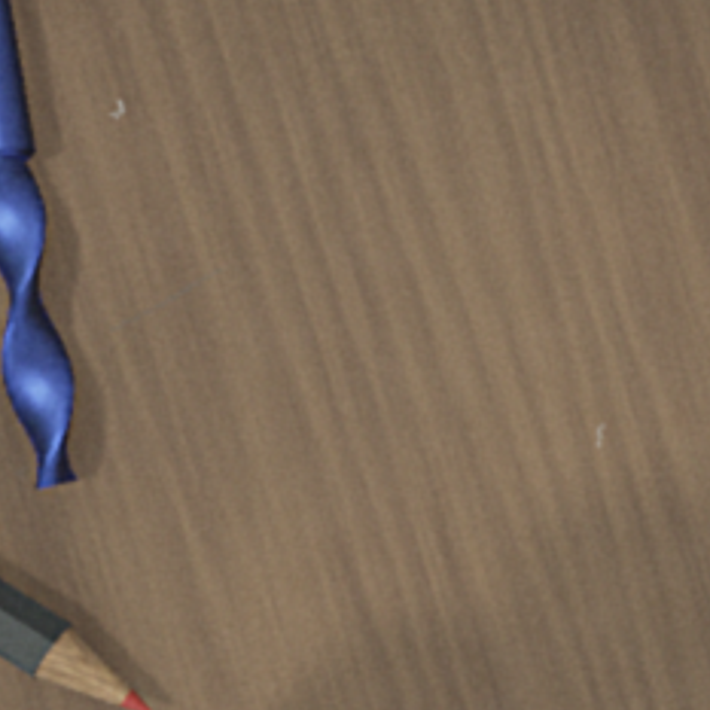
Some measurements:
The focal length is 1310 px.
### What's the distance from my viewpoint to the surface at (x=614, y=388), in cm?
Around 17.4 cm

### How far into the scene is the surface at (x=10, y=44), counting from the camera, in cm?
Around 17.4 cm

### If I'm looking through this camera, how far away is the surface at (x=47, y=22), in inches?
Around 7.1 in

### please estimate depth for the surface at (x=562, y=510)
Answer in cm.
Around 17.4 cm

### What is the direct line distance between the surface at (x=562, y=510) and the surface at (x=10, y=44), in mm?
Around 93 mm

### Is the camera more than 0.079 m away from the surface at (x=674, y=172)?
Yes

